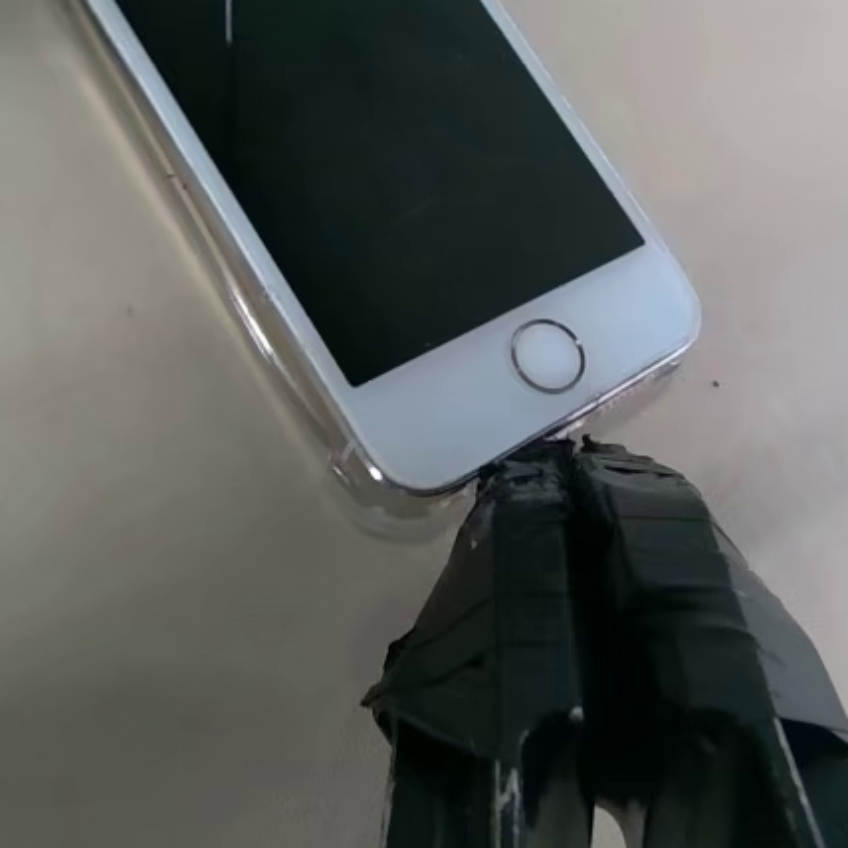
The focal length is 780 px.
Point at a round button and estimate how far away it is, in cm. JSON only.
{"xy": [549, 361], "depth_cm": 10.3}
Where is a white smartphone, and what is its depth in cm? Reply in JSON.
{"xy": [466, 274], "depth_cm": 10.2}
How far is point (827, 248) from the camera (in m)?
0.15
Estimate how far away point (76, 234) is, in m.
0.10
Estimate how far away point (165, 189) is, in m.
0.10
